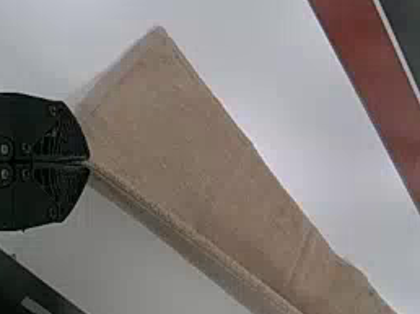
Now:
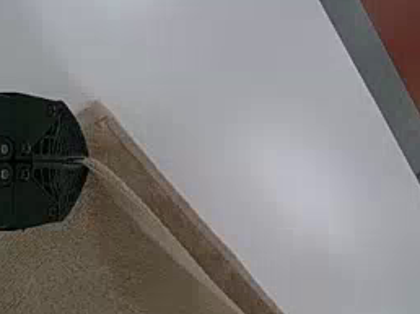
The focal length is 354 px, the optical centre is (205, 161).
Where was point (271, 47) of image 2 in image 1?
out of view
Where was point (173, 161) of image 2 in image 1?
[201, 72]
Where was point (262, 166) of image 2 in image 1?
[257, 82]
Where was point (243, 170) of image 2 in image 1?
[245, 83]
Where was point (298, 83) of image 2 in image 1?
[276, 24]
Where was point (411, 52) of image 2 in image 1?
[343, 31]
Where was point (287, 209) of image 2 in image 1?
[276, 114]
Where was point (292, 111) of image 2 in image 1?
[273, 44]
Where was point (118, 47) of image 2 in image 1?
out of view
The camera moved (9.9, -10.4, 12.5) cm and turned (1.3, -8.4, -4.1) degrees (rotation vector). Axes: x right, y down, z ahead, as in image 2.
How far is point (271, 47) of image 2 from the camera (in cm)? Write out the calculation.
Match in image 1: out of view, so can't triangulate
Estimated depth ≈ 40.5 cm
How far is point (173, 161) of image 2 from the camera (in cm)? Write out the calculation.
Match in image 1: (201, 72)
Lens distortion: small
With the camera's turn undone = (201, 72) rotated by (-1.3, 8.4, 4.1) degrees = (259, 81)
Shift in x = 259 - 173 = 86 px
Pixels from centre = 259 - 205 = 54 px
Depth = (focal length * move right - pixels from centre * move ahead) / shift = (354 * 9.9 - 54 * 12.5) / 86 = (3504.6 - 675) / 86 = 2829.6 / 86 = 32.9 cm
